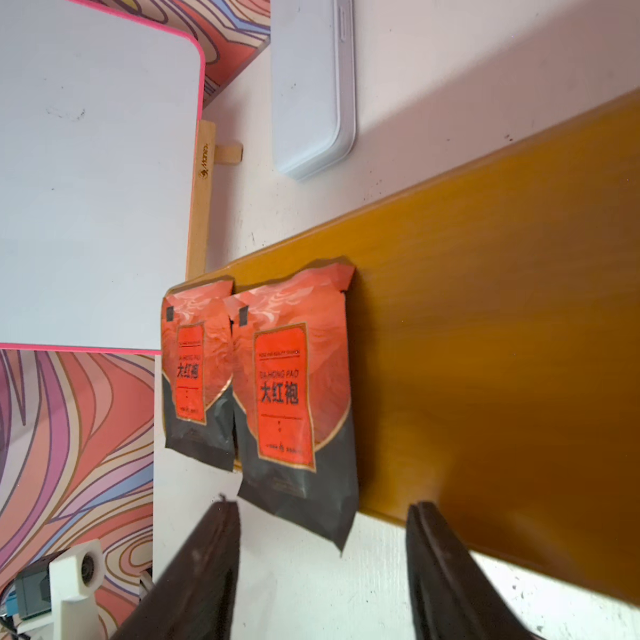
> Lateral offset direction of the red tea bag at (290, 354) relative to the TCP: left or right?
Left
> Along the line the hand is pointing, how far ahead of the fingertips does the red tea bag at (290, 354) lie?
5.4 centimetres
